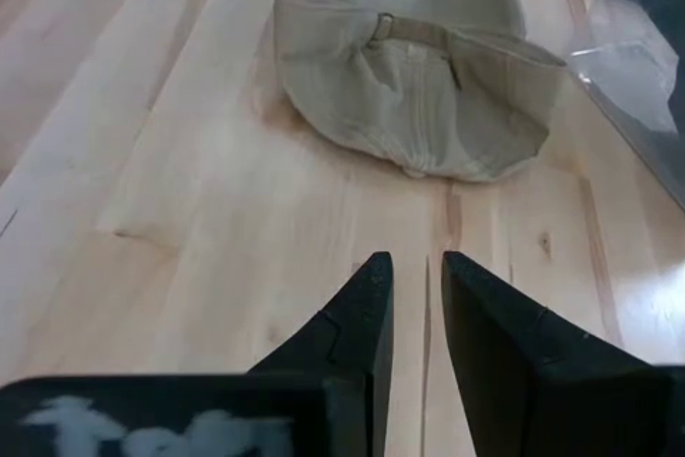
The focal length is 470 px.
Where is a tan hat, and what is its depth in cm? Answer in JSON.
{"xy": [417, 79], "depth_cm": 33.4}
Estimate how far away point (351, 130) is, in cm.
28.5
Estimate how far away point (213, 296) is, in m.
0.227
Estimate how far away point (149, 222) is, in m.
0.236
